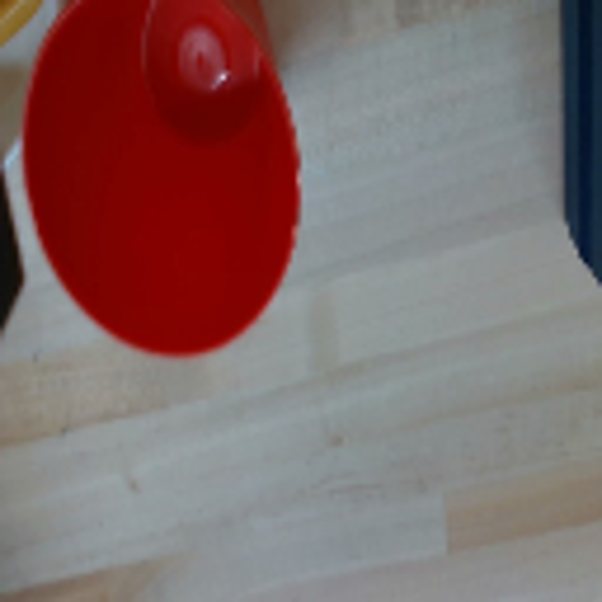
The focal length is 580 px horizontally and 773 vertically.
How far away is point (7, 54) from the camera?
21.5cm

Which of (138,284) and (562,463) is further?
(562,463)

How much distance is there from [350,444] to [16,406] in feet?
0.522

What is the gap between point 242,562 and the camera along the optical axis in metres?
0.318

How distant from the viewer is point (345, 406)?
11.08 inches

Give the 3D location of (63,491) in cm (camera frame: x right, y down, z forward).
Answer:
(-12.0, 7.2, 29.4)

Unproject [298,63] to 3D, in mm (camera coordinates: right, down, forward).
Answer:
(-1, -67, 222)

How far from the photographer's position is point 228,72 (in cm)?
22.7

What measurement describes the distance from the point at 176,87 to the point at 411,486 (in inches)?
7.35

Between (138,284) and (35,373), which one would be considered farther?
(35,373)

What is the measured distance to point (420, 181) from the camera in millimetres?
240

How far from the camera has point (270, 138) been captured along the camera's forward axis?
0.201 meters

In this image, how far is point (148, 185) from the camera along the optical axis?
20.1cm

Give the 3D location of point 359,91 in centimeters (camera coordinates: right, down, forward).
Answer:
(2.3, -6.1, 22.7)

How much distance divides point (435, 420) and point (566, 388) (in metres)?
0.063

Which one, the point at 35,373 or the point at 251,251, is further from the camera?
the point at 35,373

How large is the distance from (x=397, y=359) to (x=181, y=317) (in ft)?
0.422

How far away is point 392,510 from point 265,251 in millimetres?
174

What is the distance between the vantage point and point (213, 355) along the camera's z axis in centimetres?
26.7

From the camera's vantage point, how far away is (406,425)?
0.941 feet

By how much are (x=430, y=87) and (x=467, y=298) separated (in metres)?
0.075
